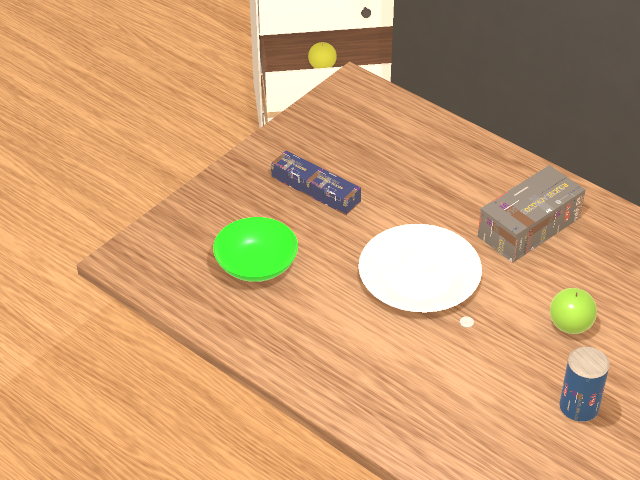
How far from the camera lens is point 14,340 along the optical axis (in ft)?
11.33

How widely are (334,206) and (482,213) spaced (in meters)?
0.29

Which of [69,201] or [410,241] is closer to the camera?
[410,241]

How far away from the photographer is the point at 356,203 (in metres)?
2.58

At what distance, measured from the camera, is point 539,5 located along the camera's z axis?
106.18 inches

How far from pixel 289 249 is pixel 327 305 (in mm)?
141

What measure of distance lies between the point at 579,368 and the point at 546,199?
44.9 cm

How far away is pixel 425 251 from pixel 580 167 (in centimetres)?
55.5

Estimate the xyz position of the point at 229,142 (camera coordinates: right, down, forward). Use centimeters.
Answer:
(-27.2, -29.3, 400.9)

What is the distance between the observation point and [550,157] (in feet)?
9.57

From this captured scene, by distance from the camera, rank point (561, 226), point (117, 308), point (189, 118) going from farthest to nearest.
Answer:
point (189, 118), point (117, 308), point (561, 226)

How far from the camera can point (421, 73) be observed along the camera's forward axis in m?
3.04

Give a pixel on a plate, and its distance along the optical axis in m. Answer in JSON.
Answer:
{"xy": [420, 268], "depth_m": 2.463}

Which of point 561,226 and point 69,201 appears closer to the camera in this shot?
point 561,226

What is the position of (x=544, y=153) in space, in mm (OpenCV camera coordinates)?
(491, -189, 2923)

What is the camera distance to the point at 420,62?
3.02 m

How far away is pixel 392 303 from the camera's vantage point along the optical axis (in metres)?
2.38

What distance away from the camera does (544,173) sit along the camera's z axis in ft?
8.34
